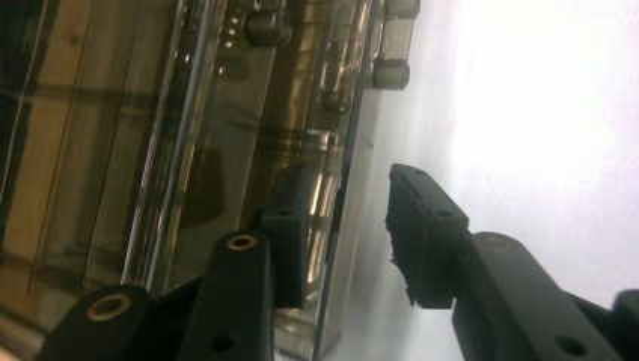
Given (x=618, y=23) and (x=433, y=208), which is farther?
(x=618, y=23)

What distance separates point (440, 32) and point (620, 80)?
2.99 inches

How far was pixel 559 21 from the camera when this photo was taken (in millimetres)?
142

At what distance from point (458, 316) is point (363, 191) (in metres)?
0.09

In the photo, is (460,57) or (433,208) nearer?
(433,208)

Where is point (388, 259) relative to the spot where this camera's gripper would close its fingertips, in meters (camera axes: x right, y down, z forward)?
(0.024, 0.031, 0.045)

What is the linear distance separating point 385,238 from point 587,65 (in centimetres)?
11.4

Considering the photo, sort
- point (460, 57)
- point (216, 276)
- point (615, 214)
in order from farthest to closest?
1. point (460, 57)
2. point (615, 214)
3. point (216, 276)

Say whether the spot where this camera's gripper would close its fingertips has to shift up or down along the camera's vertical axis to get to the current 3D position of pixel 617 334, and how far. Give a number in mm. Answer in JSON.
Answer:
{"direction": "down", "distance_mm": 19}

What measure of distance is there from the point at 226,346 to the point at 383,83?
0.310 ft

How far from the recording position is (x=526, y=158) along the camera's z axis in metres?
0.14

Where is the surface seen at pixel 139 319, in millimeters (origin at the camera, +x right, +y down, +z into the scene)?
(-29, 23, 53)

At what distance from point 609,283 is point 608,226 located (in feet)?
0.07

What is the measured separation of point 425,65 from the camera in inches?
6.33

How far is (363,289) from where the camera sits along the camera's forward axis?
0.16m

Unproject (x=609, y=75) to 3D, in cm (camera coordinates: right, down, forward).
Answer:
(12.0, -4.4, 13.4)

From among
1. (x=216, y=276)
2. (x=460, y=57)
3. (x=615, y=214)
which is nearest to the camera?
(x=216, y=276)

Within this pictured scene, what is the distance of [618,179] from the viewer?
13.0cm

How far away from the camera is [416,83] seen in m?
0.16

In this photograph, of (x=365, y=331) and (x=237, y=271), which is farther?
(x=365, y=331)

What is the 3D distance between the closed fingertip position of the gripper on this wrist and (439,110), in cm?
7.6

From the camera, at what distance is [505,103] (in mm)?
147

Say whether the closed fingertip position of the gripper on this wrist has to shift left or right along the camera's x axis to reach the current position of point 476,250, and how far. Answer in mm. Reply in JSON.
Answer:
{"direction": "right", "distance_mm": 23}

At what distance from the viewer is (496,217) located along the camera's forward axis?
0.472 ft

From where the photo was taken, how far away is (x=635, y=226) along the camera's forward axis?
0.13 m

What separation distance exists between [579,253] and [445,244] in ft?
0.32

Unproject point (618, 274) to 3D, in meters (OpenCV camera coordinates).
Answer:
(0.117, 0.037, 0.128)
